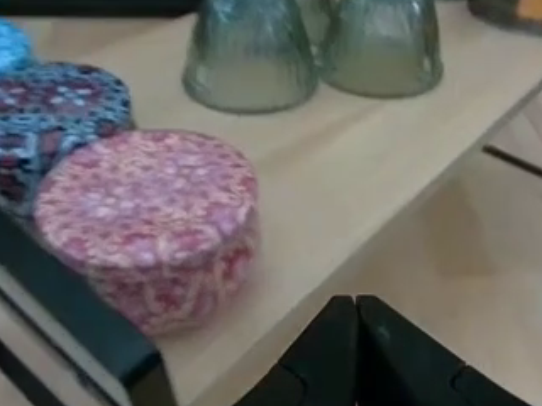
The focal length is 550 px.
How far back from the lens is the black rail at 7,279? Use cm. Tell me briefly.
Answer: I'd say 14.2 cm.
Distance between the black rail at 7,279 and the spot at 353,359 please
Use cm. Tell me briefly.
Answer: Roughly 10.3 cm.
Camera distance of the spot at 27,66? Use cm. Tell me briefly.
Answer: I'd estimate 21.6 cm.
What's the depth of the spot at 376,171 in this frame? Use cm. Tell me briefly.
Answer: The camera is 22.5 cm from the spot at 376,171.
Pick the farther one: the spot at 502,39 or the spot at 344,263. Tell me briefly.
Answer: The spot at 502,39 is further away.
